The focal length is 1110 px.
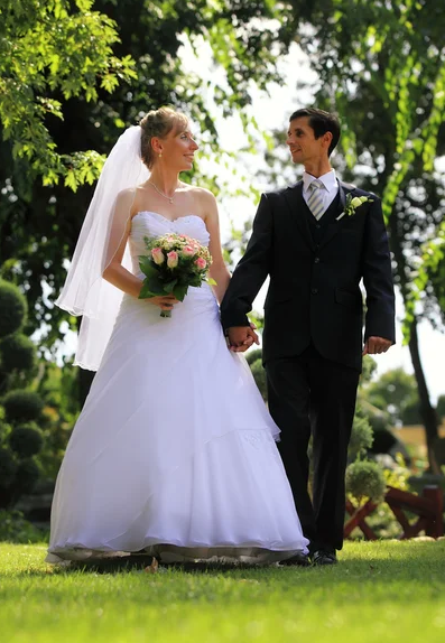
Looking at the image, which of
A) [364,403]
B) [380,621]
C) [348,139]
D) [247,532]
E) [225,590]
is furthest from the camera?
[364,403]

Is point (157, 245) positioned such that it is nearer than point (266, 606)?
No

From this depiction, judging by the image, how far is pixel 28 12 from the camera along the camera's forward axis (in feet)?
23.5

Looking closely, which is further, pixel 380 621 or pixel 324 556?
pixel 324 556

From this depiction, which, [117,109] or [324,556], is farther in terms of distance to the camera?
[117,109]

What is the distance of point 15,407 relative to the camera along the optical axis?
1181cm

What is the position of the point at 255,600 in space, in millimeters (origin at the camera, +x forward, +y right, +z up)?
(3736, 109, -942)

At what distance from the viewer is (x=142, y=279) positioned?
607cm

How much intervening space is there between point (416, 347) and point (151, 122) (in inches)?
633

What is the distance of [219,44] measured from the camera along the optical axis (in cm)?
1183

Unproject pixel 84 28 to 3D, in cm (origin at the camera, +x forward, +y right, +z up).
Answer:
(741, -92, 196)

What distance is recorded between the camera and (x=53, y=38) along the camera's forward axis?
7414mm

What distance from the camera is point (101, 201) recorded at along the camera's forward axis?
253 inches

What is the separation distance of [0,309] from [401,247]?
503 inches

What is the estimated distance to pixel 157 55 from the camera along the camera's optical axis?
11.9m

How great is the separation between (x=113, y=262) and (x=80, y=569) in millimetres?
1709

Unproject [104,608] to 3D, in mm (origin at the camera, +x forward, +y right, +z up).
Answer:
(3555, -377, -922)

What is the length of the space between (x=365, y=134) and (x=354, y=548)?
16.1m

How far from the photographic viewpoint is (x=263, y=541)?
17.4ft

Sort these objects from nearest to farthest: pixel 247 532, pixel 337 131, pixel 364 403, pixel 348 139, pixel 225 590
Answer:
pixel 225 590 → pixel 247 532 → pixel 337 131 → pixel 348 139 → pixel 364 403

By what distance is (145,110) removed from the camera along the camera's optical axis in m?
11.7

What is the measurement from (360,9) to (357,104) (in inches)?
452

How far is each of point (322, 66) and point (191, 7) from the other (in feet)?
5.35
